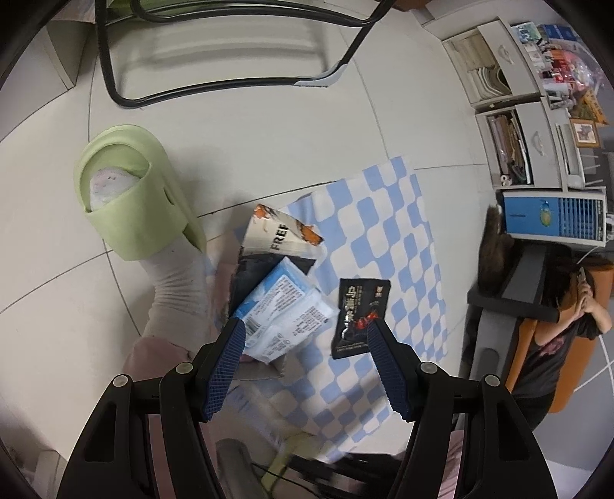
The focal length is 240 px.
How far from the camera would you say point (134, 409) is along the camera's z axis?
54 millimetres

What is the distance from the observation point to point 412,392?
2.74 inches

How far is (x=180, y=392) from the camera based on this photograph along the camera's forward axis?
0.060m

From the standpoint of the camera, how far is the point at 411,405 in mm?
66

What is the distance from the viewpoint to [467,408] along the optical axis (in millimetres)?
64

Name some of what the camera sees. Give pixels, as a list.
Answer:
- black sachet (361, 319)
- seated person (557, 326)
- blue appliance (553, 219)
- blue-and-white checked cloth (403, 230)
- blue-and-white pack (280, 303)
- small cardboard box (269, 370)

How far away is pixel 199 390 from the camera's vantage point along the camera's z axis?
6.6cm

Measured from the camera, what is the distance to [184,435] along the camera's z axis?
1.74 inches

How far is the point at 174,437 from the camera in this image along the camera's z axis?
42 millimetres
